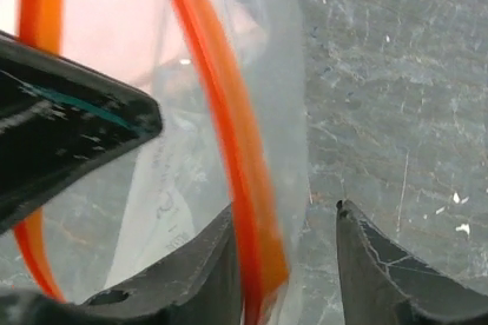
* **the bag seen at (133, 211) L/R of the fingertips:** left
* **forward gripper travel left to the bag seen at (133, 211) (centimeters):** 11.9
